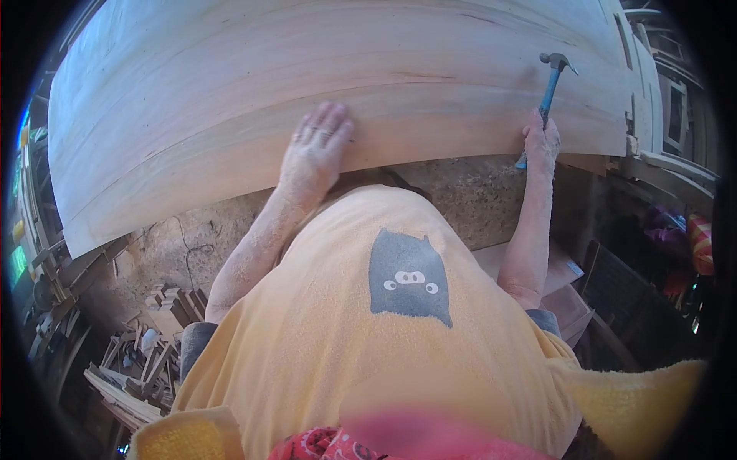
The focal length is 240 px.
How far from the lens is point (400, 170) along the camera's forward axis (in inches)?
51.40

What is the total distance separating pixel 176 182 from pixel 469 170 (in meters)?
1.454

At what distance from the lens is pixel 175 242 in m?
1.248

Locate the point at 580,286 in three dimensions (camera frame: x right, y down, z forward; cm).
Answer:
(234.7, 62.1, 178.6)

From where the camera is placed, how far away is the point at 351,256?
0.226m

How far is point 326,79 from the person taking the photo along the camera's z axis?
0.317 meters

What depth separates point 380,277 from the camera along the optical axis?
20.8 cm

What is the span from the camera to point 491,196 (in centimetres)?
140.1

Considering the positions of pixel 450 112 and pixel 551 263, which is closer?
pixel 450 112

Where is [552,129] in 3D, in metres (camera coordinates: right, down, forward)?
(0.340, -0.189, 0.309)

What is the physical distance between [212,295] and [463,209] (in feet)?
4.693

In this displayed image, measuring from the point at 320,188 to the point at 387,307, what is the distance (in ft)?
0.710

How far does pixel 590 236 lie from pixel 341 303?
285.0cm

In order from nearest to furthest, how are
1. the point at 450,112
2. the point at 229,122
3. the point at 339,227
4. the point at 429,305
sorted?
the point at 429,305 → the point at 339,227 → the point at 229,122 → the point at 450,112

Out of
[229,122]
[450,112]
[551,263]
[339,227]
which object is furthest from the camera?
[551,263]

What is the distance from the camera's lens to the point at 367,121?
35.6cm

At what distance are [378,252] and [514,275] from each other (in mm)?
272

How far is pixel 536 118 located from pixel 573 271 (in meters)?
1.596

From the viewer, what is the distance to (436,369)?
13.6 centimetres

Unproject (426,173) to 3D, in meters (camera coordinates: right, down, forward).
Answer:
(0.324, -0.329, 1.308)

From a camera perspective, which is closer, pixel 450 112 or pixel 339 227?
pixel 339 227

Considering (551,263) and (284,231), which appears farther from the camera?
(551,263)

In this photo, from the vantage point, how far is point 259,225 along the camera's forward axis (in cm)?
34.0
